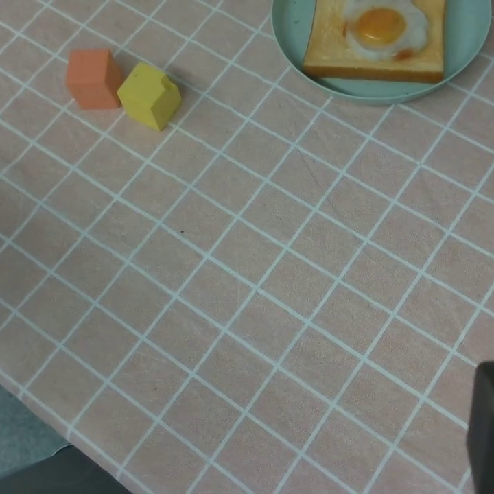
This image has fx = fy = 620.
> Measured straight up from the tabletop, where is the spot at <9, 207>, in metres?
0.000 metres.
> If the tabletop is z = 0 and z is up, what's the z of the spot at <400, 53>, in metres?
0.025 metres.
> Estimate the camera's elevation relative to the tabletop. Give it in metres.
0.449 metres.
